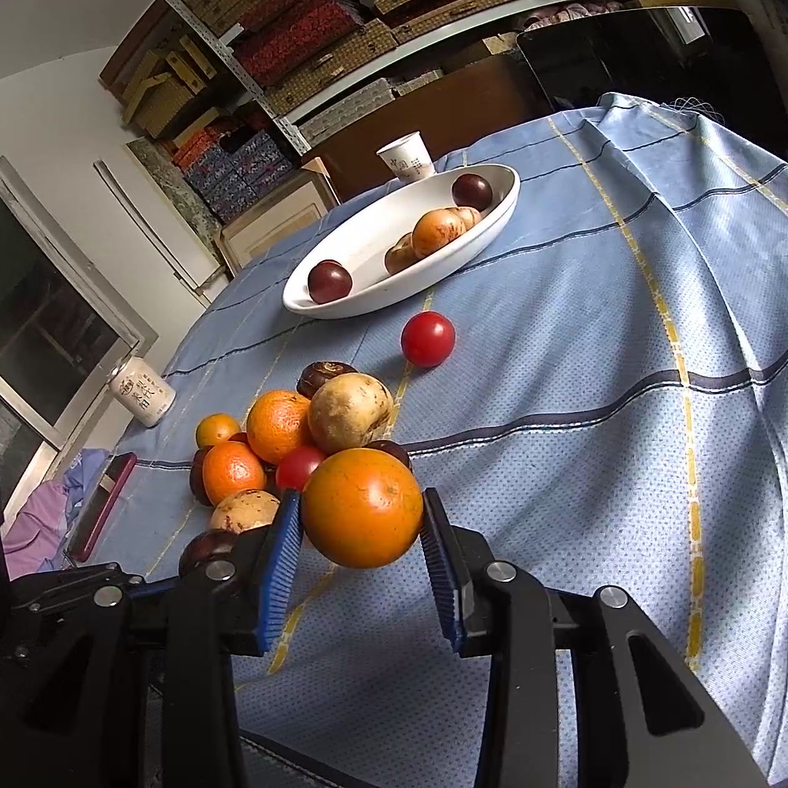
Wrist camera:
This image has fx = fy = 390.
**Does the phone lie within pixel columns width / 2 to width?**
No

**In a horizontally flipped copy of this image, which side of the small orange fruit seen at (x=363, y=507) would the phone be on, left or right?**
Right

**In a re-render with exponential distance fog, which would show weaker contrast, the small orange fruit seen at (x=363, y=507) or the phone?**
The phone

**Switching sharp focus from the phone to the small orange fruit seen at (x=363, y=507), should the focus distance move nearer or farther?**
Nearer

